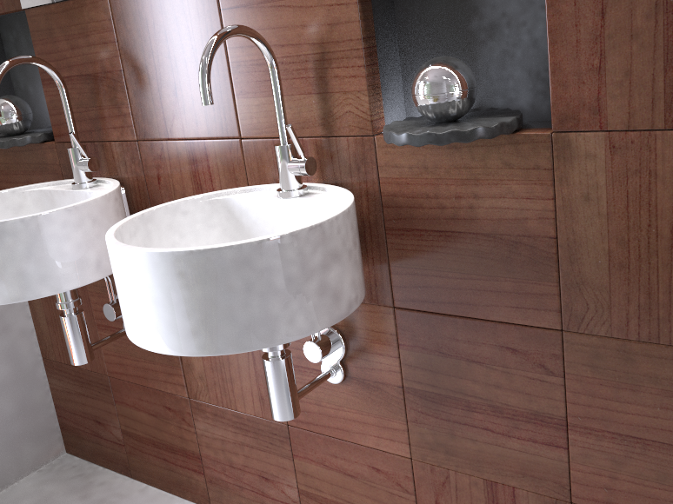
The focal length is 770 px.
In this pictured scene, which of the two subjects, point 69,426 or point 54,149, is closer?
point 54,149

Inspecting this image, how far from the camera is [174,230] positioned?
56.7 inches

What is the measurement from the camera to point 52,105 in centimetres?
185

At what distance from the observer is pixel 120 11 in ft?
5.27

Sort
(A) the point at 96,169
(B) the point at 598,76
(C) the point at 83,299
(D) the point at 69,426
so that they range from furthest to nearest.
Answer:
(D) the point at 69,426
(C) the point at 83,299
(A) the point at 96,169
(B) the point at 598,76

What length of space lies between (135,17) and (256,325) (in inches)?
31.6

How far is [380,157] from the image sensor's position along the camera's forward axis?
1.33 meters

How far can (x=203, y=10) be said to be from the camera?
1.47 metres

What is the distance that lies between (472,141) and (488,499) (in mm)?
687

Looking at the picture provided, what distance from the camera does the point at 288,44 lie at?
54.0 inches

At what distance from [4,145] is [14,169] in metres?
0.17

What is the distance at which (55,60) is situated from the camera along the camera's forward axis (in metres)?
1.79

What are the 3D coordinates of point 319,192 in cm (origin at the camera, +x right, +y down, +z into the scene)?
(-3, -11, 140)

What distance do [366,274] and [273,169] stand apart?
0.27 metres

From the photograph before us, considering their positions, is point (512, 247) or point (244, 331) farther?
point (512, 247)

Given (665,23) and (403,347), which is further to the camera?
(403,347)

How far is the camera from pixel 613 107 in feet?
3.51

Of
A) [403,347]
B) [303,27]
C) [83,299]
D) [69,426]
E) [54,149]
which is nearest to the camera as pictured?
[303,27]

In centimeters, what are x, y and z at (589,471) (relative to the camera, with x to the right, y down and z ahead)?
(42, 36, 128)

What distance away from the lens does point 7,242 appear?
148 centimetres

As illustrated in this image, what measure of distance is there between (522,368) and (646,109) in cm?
47

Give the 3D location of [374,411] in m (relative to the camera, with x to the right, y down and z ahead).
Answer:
(0.07, 0.31, 1.53)

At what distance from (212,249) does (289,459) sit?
0.79 meters
